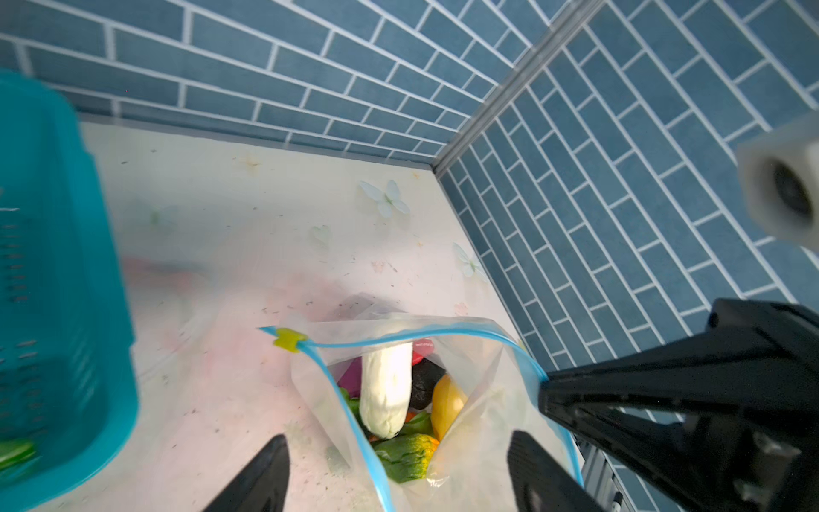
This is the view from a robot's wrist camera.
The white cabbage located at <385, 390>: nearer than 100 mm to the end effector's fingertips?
no
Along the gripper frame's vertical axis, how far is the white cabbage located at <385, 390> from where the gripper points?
128 mm down
